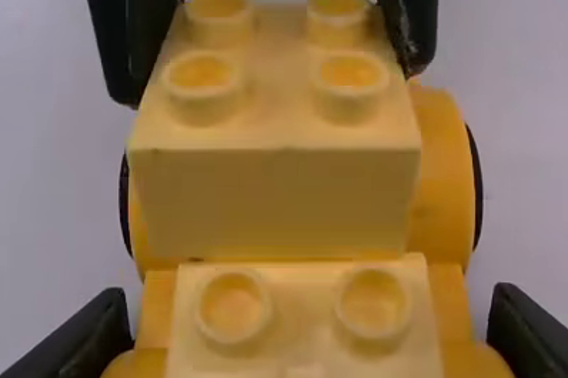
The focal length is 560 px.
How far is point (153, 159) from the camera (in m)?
0.06
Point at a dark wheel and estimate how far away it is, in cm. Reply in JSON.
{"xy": [124, 216], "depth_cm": 9.3}
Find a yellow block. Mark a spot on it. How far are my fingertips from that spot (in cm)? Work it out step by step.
Where the fingertips would meet: pixel (312, 320), depth ≈ 9.5 cm
Yellow block: pixel (276, 137), depth ≈ 6.4 cm
Ahead = object depth − fingertip depth = 6.4 − 9.5 = -3.1 cm
Right of the fingertips ≈ -0.4 cm
Down from the fingertips ≈ -3.2 cm
Total distance = √(ahead² + right² + down²) = √((-3.1)² + (-0.4)² + (-3.2)²) = 4.5 cm
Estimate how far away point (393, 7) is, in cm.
7.1
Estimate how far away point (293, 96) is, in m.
0.07
